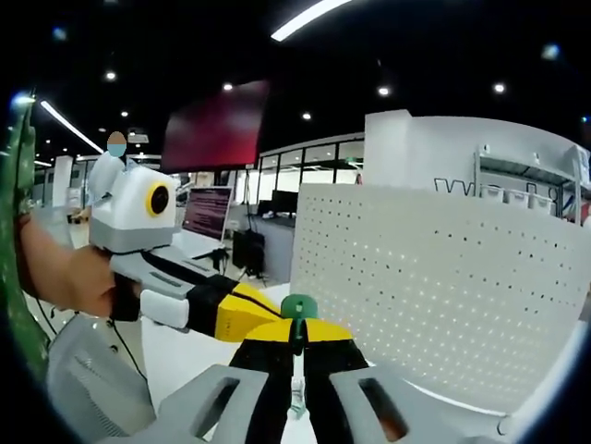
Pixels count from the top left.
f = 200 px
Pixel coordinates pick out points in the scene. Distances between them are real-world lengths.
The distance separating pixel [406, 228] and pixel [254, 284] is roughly 2310 millimeters.
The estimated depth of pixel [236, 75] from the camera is 2413 millimeters.
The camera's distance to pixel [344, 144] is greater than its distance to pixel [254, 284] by 1378 millimeters.
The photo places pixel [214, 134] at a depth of 638 millimeters.
